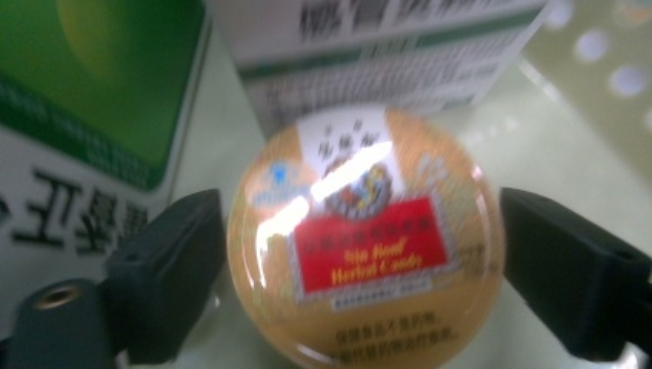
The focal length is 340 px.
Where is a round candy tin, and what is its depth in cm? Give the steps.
Position in the image: (368, 248)
Endpoints: (229, 234), (502, 239)
Size in pixels = sqrt((502 - 229)^2 + (239 - 234)^2) = 273 px
Physical size ≈ 7.0 cm
Distance from the camera = focal length * physical size / size in pixels = 340 * 7.0 / 273 = 8.7 cm
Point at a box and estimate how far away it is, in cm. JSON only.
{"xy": [415, 56], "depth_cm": 8.3}
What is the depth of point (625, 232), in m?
0.11
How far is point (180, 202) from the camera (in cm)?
8.3
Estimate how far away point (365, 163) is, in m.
0.09
